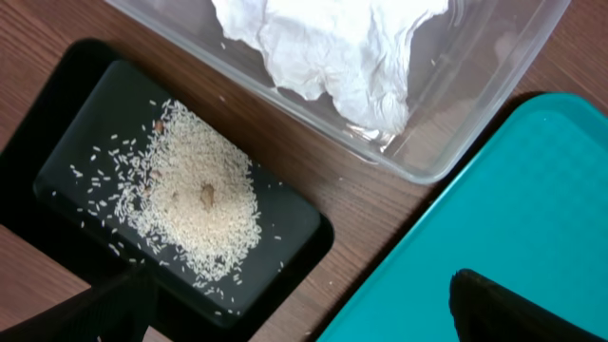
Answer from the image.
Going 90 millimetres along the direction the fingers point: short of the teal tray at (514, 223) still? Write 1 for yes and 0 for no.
1

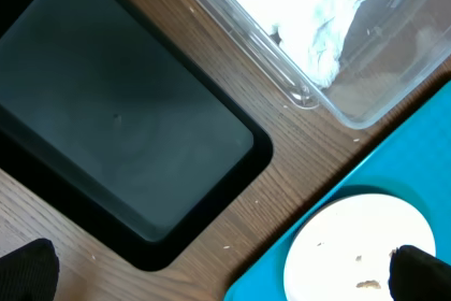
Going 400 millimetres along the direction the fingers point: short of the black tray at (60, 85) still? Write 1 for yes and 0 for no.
0

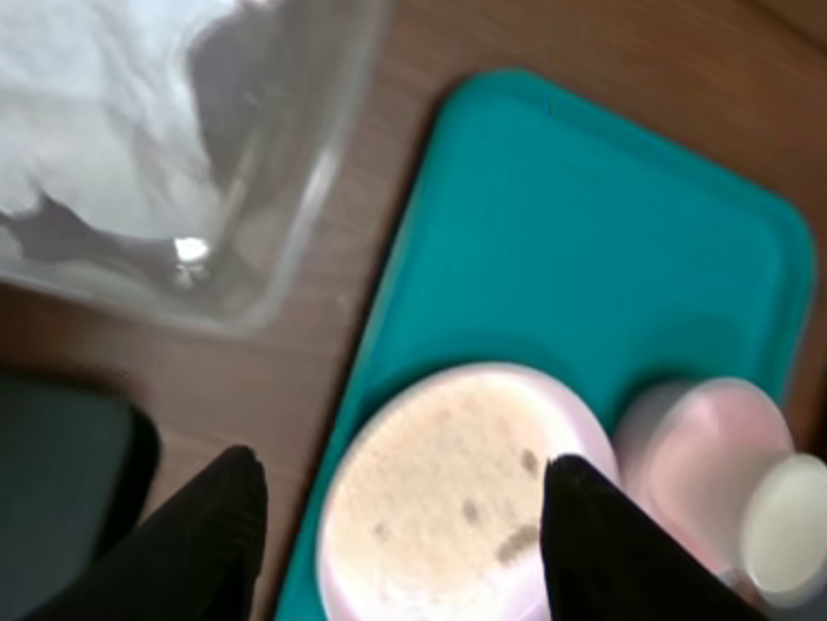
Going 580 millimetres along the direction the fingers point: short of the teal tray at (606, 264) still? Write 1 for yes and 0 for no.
0

